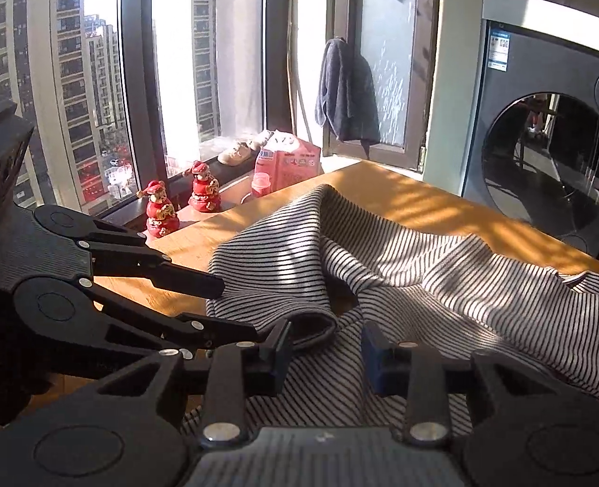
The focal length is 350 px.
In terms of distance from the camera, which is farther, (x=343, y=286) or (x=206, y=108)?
(x=206, y=108)

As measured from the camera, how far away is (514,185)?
3.526ft

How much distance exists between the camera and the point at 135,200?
40.11 inches

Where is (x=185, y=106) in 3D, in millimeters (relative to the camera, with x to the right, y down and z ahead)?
(-423, -499, 1173)

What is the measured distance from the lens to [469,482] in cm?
4.3

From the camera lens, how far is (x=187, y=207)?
1043 mm

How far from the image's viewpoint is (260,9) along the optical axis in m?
1.24

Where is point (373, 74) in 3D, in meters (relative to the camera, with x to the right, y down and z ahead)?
(0.285, -0.675, 1.259)

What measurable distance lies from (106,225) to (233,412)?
0.21 m

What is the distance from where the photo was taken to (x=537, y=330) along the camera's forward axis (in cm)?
19.5

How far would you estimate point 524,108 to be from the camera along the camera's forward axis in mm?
924

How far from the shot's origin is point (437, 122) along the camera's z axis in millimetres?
1168

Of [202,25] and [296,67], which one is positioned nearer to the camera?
[202,25]

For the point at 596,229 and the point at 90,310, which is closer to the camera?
the point at 90,310

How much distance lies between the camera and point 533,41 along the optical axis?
795mm

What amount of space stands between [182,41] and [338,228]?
107.8 centimetres

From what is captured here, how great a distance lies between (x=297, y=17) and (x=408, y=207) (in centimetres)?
123.9

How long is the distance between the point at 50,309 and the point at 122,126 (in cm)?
100.0

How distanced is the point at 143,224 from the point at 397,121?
39.92 inches

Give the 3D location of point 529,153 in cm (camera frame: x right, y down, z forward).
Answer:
(78.1, -31.5, 98.5)

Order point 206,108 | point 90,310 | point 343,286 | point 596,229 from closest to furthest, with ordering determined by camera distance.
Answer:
point 90,310
point 343,286
point 596,229
point 206,108

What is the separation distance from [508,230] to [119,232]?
40.4 centimetres

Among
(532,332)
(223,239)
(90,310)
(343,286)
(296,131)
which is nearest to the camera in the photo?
(90,310)
